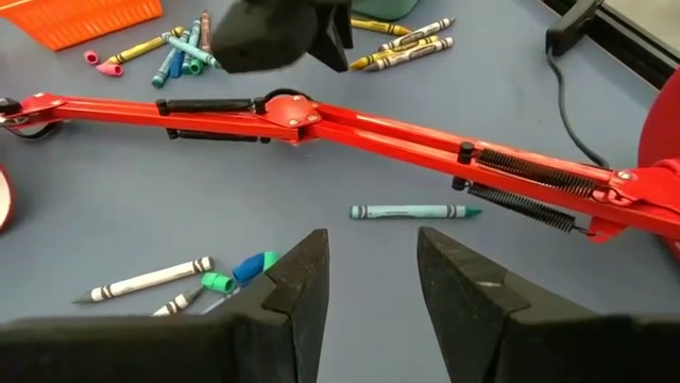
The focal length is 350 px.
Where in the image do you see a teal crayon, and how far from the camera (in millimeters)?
(413, 213), 238 millimeters

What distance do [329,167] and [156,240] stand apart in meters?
0.136

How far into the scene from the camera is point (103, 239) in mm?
248

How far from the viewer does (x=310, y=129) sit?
0.801 ft

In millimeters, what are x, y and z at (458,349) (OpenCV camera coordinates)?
(27, 36, 77)

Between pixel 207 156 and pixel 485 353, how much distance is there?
262 millimetres

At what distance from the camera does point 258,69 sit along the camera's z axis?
0.655 feet

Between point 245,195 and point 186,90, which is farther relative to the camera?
point 186,90

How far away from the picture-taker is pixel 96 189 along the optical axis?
0.272 m

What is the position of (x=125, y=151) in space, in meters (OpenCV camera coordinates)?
(-0.180, -0.032, 0.292)

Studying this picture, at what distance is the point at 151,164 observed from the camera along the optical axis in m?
0.282

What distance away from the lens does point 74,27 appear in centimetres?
36.2

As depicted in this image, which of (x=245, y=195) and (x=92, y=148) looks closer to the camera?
(x=245, y=195)

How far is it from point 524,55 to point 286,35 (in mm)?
247

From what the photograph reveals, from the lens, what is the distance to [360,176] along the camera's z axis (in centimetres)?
26.2

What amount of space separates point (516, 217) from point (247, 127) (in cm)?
20.0

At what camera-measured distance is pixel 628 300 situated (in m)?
0.203

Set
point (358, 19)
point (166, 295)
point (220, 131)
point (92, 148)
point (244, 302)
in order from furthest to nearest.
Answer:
1. point (358, 19)
2. point (92, 148)
3. point (220, 131)
4. point (166, 295)
5. point (244, 302)
